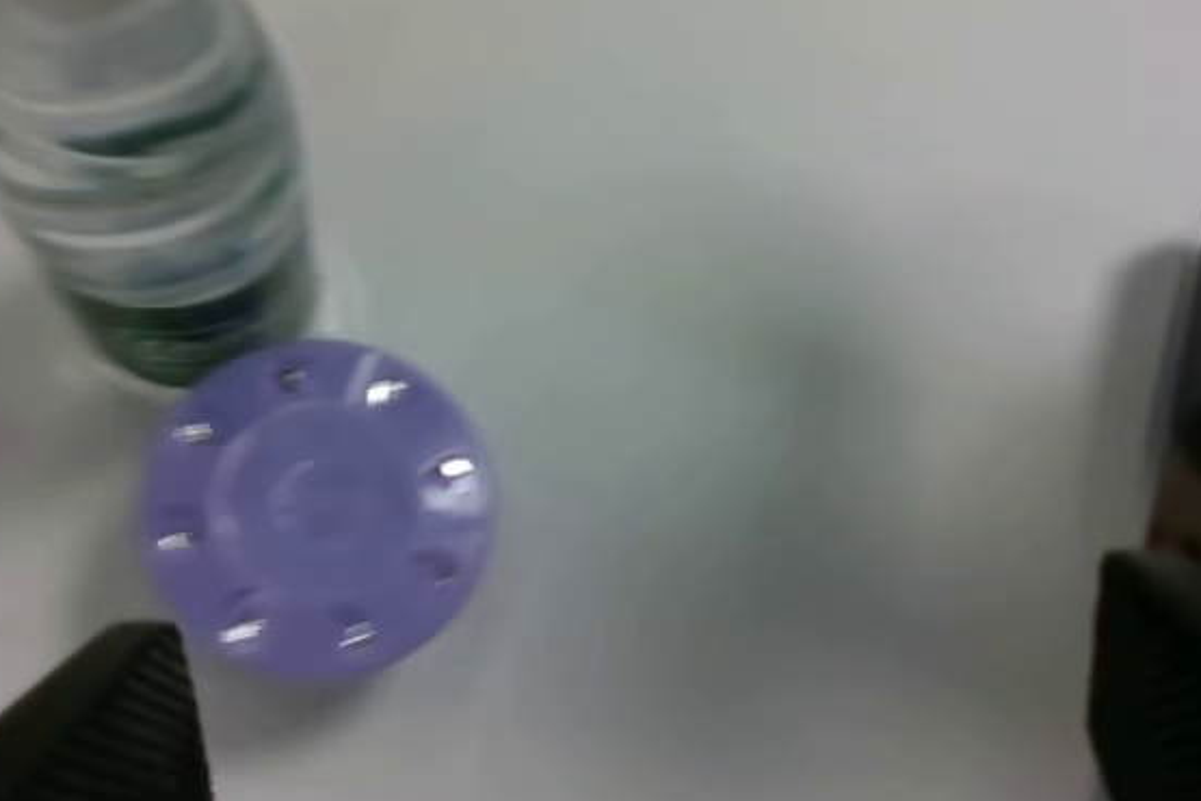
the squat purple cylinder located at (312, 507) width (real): 7 centimeters
